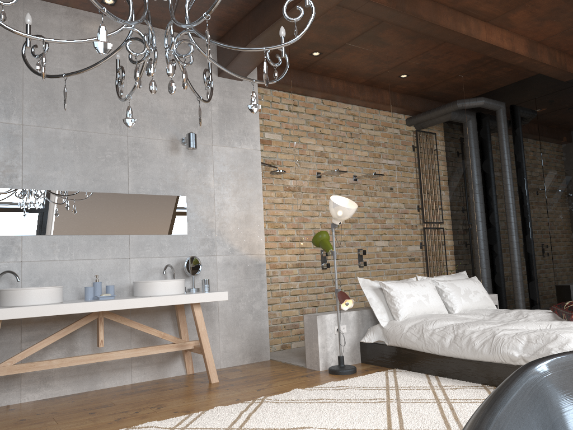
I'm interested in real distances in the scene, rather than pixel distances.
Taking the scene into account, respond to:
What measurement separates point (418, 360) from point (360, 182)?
198cm

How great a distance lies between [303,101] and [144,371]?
298cm

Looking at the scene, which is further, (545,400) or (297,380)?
(297,380)

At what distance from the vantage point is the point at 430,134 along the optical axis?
240 inches

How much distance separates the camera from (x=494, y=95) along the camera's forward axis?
7200mm

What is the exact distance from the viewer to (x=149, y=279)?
4561 mm

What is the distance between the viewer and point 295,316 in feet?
19.5

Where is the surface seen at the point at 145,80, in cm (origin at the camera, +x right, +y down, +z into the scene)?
(-135, -129, 477)

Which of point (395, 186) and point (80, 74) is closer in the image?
point (80, 74)

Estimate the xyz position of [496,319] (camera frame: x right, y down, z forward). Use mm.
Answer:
(1823, 913, 4316)

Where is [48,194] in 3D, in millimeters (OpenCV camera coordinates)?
(-1996, -176, 4160)

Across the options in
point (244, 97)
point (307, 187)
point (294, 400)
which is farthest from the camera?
point (244, 97)

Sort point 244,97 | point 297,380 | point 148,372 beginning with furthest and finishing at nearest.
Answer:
1. point 244,97
2. point 148,372
3. point 297,380

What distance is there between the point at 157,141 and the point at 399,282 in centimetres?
270

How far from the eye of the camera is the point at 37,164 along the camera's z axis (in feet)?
13.6

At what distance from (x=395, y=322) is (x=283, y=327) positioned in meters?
1.67

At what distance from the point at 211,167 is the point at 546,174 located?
4464mm

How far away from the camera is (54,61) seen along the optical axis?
14.2 ft

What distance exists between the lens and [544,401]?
158 centimetres

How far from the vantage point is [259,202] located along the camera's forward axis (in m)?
5.33

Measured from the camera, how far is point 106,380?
13.9 feet

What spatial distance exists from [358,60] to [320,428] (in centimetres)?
404

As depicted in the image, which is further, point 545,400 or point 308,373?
point 308,373
